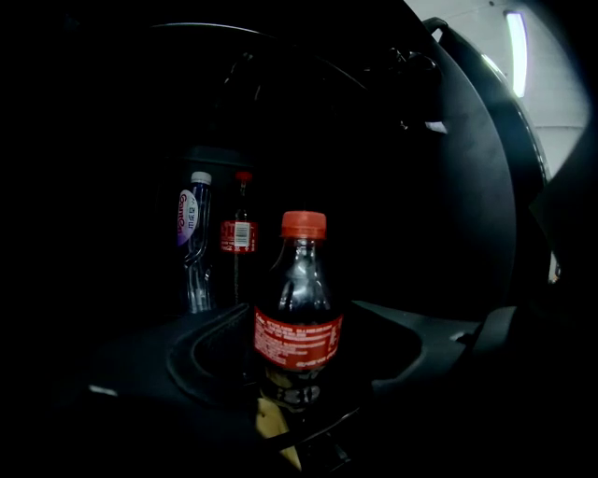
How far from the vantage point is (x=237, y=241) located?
191mm

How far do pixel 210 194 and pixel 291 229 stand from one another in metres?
0.169

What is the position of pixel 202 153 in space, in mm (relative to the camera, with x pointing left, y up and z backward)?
(176, 153, -206)

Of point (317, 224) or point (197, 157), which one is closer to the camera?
point (317, 224)

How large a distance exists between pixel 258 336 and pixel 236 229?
14.9 centimetres

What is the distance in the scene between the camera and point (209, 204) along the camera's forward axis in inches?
7.15

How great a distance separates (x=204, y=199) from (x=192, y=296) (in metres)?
0.150

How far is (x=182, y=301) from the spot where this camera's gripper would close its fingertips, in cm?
21.6

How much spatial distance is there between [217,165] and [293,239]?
0.238 m

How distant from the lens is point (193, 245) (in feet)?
0.558

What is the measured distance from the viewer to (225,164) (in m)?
0.226

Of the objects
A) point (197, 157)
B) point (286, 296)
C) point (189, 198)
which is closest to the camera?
point (286, 296)

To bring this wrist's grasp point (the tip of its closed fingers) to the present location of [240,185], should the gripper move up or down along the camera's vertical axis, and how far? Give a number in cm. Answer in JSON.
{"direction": "up", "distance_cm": 13.6}

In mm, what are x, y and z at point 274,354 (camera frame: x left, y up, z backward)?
(14, -71, -69)

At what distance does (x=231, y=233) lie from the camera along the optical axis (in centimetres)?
18.9

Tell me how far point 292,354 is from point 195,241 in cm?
18.4

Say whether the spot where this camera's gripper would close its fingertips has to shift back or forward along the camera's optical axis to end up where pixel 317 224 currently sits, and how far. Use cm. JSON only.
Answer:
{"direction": "back", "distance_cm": 2.3}

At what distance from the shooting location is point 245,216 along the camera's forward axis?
0.201 metres

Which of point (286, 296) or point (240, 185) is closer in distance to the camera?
point (286, 296)

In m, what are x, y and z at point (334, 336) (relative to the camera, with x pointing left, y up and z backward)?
(-0.022, -0.061, -0.074)

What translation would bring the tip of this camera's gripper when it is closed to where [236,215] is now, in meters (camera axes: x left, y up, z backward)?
(0.099, 0.085, -0.088)

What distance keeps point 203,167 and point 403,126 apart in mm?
301

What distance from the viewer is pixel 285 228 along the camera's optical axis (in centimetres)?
8.7

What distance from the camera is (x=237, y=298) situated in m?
0.207

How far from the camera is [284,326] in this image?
69mm

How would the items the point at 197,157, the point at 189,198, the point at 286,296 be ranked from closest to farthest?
the point at 286,296 < the point at 189,198 < the point at 197,157
